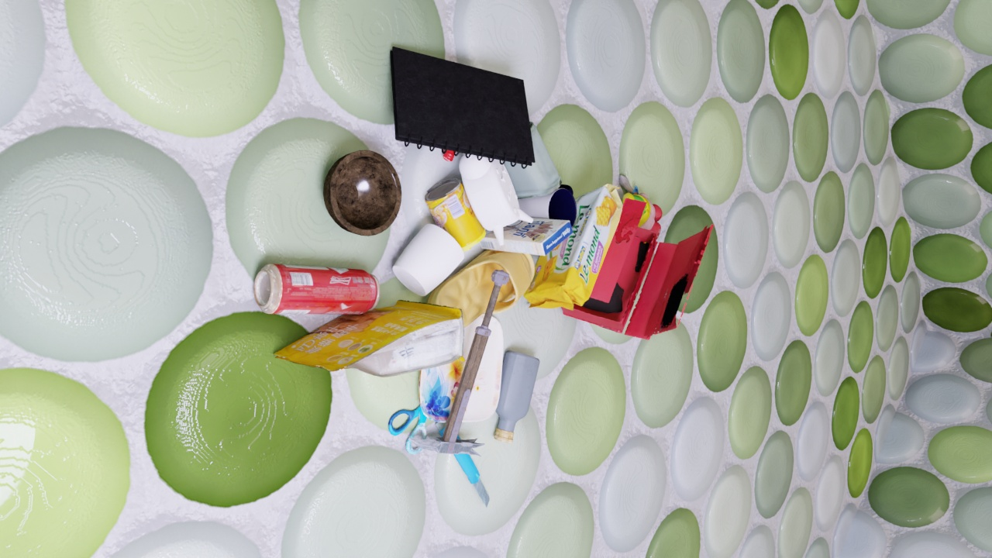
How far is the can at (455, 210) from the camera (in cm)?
115.6
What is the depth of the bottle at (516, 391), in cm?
129.7
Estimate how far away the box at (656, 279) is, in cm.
134.6
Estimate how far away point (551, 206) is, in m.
1.247
